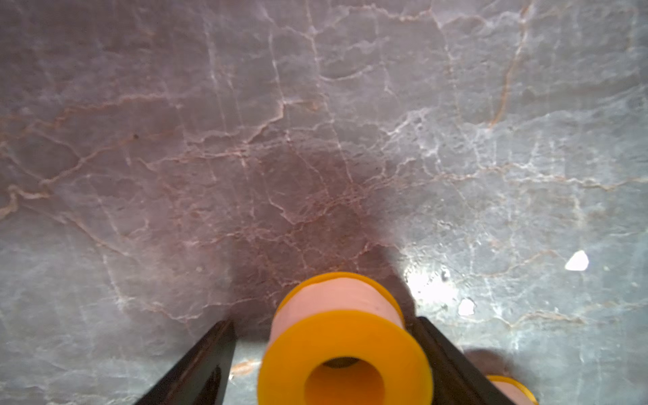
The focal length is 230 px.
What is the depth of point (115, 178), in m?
0.085
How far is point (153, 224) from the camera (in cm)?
8.8
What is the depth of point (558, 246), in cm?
9.2
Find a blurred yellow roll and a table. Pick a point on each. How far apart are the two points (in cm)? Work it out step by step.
Blurred yellow roll: pixel (345, 353), depth ≈ 7.2 cm
Table: pixel (140, 176), depth ≈ 8.4 cm
Gap across the image ≈ 9.2 cm
Depth gap = 8.4 - 7.2 = 1.2 cm
Distance = √(gap across the image² + depth gap²) = √(9.2² + 1.2²) = 9.3 cm
